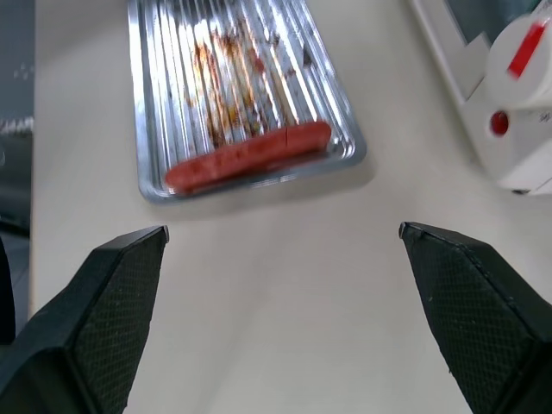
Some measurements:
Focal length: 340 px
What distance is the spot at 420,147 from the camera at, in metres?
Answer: 0.224 metres
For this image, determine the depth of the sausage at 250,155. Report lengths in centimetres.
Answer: 20.4 centimetres
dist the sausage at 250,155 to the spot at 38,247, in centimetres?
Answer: 14.0 centimetres
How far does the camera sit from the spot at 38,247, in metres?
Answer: 0.204 metres
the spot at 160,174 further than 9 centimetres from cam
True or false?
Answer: true
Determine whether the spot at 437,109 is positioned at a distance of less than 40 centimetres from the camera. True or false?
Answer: true
